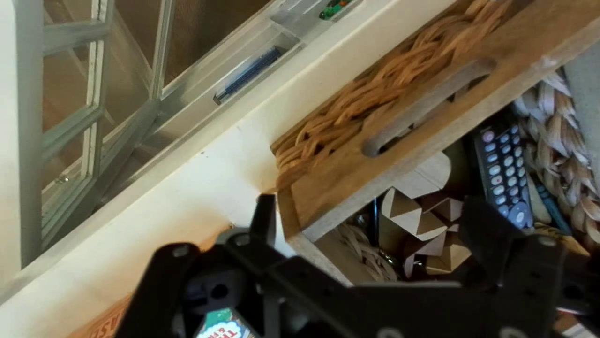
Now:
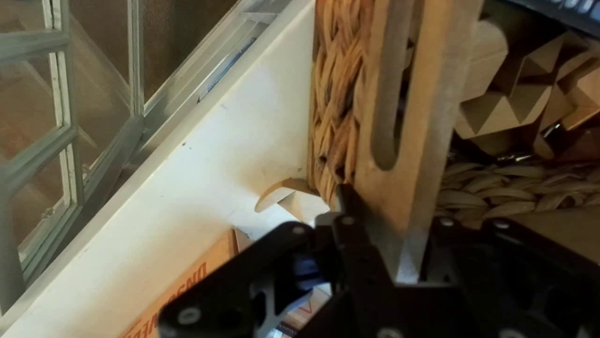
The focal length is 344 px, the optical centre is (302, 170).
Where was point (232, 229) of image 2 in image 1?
[230, 225]
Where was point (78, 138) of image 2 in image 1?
[102, 117]
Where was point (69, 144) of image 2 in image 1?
[94, 123]
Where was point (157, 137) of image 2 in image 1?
[172, 126]
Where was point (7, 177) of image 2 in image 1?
[43, 148]
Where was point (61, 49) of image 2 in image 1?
[101, 38]
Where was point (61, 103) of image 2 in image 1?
[93, 85]
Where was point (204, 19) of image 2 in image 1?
[231, 16]
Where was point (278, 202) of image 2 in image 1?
hidden
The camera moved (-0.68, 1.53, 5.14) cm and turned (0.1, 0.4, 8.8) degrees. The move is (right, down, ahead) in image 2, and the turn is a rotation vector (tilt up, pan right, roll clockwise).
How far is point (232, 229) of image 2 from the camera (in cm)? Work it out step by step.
Same point in image 1: (230, 225)
Lens distortion: small
Without the rotation = (230, 225) rotated by (-0.1, -0.4, -8.8) degrees = (237, 236)
Shift in y = 236 - 229 = 7 px, too small to triangulate
Depth ≈ 24.6 cm
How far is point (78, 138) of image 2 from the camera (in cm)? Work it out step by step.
Same point in image 1: (102, 117)
Lens distortion: small
Without the rotation = (102, 117) rotated by (-0.1, -0.4, -8.8) degrees = (93, 149)
Shift in x = 93 - 78 = 15 px
Pixels from centre = 93 - 302 = -209 px
Depth = (focal length × move right - pixels from centre × move ahead) / shift = (344 × (-0.68) - (-209) × 5.14) / 15 = (-233.92 - (-1074.26)) / 15 = 840.34 / 15 = 56.0 cm
